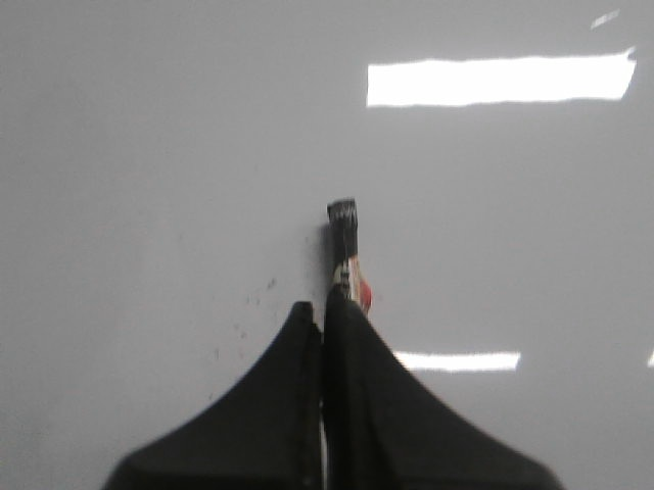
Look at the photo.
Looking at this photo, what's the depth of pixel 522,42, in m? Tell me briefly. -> 0.434 m from the camera.
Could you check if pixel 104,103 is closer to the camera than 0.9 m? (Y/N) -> Y
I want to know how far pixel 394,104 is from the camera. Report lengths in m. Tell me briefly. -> Depth: 0.415 m.
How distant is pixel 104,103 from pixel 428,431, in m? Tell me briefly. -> Straight line: 0.406 m.
